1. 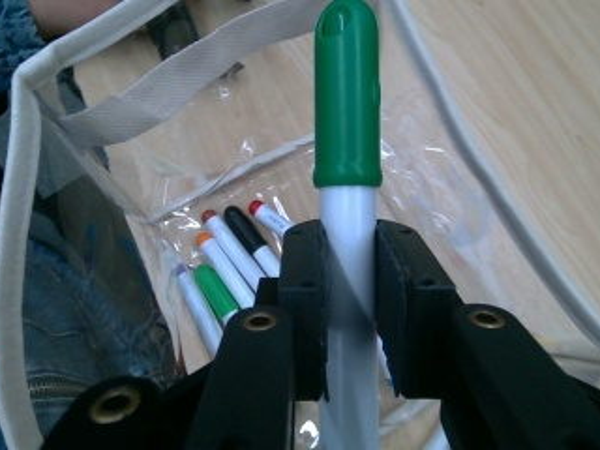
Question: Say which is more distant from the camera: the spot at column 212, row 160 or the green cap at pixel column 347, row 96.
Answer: the spot at column 212, row 160

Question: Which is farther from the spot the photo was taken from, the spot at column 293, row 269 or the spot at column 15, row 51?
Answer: the spot at column 15, row 51

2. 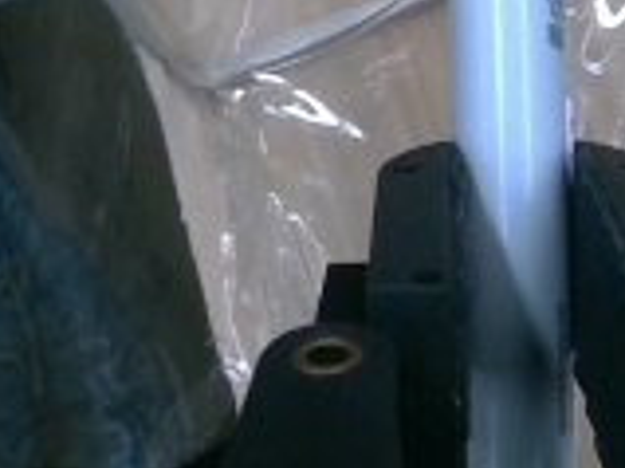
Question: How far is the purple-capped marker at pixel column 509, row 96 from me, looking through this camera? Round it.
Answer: approx. 4 inches

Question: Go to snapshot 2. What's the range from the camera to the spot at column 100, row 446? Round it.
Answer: approx. 12 inches

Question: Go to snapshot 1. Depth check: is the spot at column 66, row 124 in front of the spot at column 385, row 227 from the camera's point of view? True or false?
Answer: false

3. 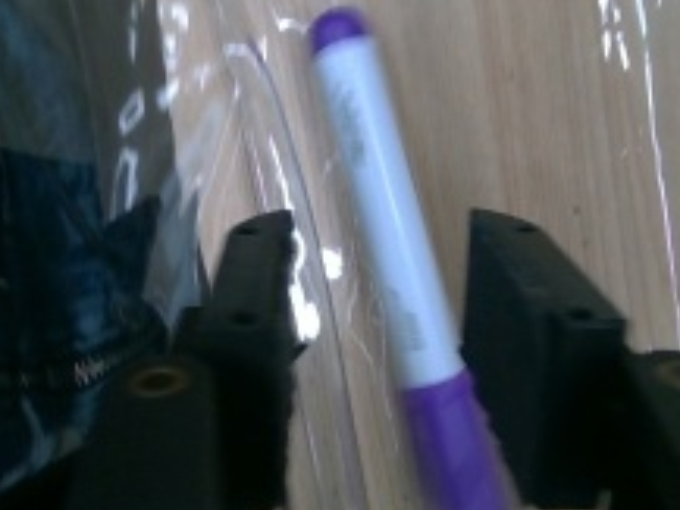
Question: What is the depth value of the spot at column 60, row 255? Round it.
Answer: approx. 8 inches

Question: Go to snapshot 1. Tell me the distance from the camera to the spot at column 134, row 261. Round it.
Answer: approx. 14 inches

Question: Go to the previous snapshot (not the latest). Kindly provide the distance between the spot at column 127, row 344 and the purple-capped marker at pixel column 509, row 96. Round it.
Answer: approx. 9 inches

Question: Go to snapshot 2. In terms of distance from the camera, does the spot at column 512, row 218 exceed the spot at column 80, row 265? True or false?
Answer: false

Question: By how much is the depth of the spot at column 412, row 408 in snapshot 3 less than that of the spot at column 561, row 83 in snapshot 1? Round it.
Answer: 9 inches

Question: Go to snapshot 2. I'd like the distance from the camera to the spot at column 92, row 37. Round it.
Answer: approx. 13 inches

